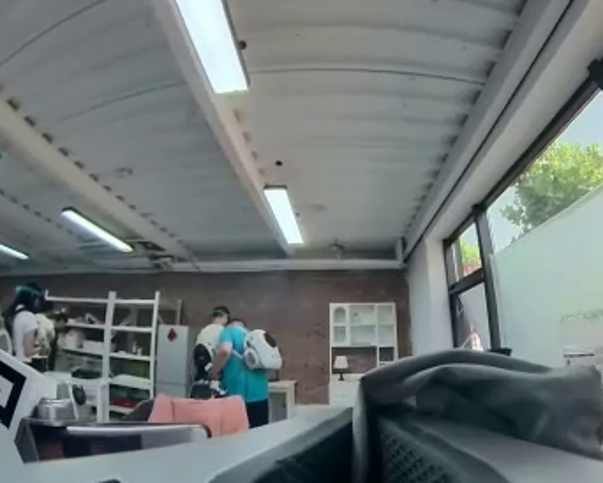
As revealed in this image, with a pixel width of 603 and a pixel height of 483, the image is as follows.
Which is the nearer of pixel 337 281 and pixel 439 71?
pixel 439 71

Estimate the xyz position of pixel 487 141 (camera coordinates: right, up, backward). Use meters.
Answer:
(1.440, 0.859, -1.769)

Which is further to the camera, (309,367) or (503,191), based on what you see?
(309,367)

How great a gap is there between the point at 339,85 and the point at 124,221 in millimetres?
3575

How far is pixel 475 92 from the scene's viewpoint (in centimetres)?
166.5

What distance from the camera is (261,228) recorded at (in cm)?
428.0

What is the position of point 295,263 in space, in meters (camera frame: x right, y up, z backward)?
(-0.113, -0.384, -4.720)

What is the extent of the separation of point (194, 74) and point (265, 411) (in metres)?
3.002

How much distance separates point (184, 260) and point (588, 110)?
6.029 m

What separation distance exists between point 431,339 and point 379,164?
7.740ft

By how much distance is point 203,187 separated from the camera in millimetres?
3324

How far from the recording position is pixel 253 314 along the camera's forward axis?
475.7 centimetres

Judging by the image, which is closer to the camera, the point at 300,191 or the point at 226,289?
the point at 300,191

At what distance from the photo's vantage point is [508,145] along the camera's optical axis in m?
1.652

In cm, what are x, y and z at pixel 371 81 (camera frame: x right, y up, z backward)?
(45.8, 118.8, -179.9)

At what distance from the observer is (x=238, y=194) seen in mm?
3425

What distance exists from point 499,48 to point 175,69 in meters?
2.265

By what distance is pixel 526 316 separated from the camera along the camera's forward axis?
1.636 meters

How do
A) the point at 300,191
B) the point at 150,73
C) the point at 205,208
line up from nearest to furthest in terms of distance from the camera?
the point at 150,73 < the point at 300,191 < the point at 205,208

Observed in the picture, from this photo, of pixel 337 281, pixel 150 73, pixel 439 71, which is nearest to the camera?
pixel 439 71

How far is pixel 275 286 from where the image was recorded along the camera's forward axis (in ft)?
15.986

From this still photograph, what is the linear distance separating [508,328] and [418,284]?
1.933 metres

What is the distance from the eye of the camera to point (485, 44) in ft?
4.307
